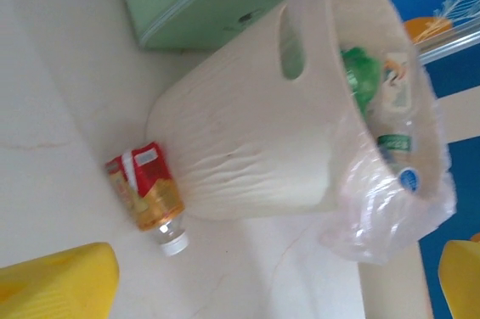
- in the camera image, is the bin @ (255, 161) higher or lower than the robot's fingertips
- In the camera image, the bin @ (255, 161) appears higher than the robot's fingertips.
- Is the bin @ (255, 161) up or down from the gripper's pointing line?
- Go down.
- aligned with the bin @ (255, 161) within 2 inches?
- No.
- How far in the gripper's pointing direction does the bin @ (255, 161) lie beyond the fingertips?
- 8.2 inches from the fingertips.
